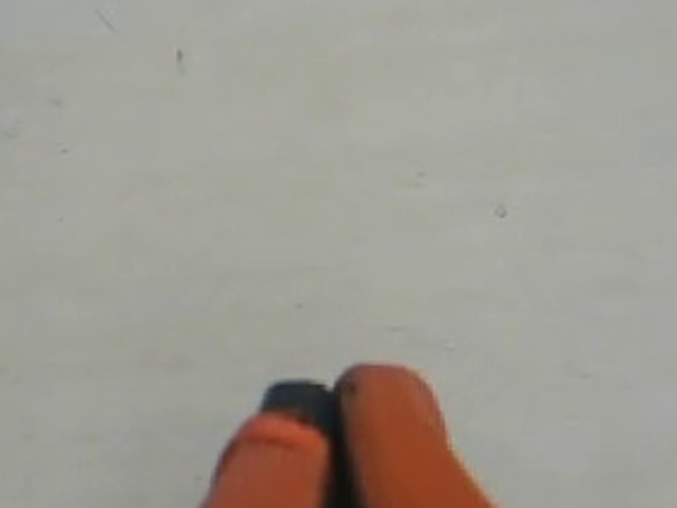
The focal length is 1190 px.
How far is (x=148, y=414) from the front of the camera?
1.109 feet

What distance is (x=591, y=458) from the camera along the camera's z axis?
0.308 meters

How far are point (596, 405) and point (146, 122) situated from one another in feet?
0.685

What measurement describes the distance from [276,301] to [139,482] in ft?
0.237

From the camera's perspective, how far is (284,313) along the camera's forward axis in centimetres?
36.2

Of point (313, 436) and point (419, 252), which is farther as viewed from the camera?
point (419, 252)

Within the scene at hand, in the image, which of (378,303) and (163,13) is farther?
(163,13)

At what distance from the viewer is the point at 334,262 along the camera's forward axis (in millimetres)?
376

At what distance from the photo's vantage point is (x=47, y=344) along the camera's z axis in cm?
36.3

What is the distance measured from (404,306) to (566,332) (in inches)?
1.89

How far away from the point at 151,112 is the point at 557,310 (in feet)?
0.604

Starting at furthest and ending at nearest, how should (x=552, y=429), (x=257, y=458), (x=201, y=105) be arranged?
(x=201, y=105), (x=552, y=429), (x=257, y=458)

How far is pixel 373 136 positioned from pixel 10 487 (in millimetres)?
175

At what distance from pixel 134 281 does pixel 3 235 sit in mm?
56

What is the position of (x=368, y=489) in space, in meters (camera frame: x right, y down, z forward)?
(0.002, 0.019, 0.098)

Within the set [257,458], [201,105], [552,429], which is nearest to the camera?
[257,458]

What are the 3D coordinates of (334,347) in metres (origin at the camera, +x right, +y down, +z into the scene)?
(-0.001, 0.027, 0.349)

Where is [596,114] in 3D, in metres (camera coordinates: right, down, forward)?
(0.091, -0.049, 0.420)

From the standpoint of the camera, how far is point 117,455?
12.95 inches

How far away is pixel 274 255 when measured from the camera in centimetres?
38.1

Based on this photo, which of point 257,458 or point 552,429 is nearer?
point 257,458

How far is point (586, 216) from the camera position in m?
0.379

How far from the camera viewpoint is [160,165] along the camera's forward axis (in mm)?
425
